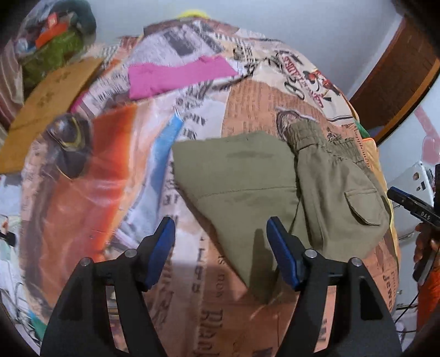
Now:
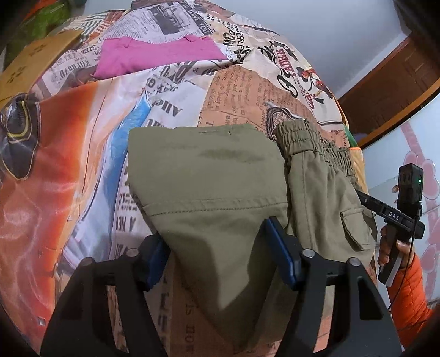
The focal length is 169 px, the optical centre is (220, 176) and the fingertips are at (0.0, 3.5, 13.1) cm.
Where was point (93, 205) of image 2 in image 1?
[142, 197]
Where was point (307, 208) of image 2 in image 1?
[312, 190]
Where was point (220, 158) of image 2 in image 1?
[242, 157]
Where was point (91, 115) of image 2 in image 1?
[135, 129]
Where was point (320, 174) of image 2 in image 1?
[321, 162]
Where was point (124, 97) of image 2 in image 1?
[159, 114]
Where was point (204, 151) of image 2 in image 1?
[229, 154]
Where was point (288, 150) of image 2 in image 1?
[296, 147]
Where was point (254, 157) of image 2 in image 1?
[268, 154]
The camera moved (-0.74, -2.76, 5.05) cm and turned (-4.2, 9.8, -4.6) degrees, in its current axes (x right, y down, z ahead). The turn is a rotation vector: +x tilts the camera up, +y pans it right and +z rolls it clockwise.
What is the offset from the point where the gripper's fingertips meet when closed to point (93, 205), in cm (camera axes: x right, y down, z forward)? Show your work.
Same point in image 1: (142, 197)
Lens distortion: too large to triangulate
Estimated depth: about 13.6 cm
Right of the camera: about -13.2 cm
Down from the camera: about 3.0 cm
From the fingertips = (right, down, depth) - fingertips = (-13.2, 3.0, 13.6) - (0.0, 3.5, 13.1) = (-13.2, -0.5, 0.5) cm
If I closed now, would that point be between the fingertips? no
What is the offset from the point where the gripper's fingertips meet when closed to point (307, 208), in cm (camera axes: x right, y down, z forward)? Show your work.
Same point in image 1: (312, 190)
Lens distortion: large, but it has little effect on this depth
With the camera's turn undone = (312, 190) rotated by (4.2, -9.8, 4.6) degrees = (276, 183)
Disparity in x = 276 - 307 = -31 px
Pixels from centre = 276 - 220 = 56 px
Depth = (focal length * move right - pixels from centre * move ahead) / disparity = (169 * (-0.74) - 56 * 5.05) / (-31) = (-125.06 - 282.8) / (-31) = -407.86 / (-31) = 13.2 cm
Right of the camera: about 7.6 cm
Down from the camera: about 2.8 cm
From the fingertips = (right, down, depth) - fingertips = (7.6, 2.8, 13.2) - (0.0, 3.5, 13.1) = (7.6, -0.7, 0.1) cm
If I closed now, would that point be between the fingertips? no
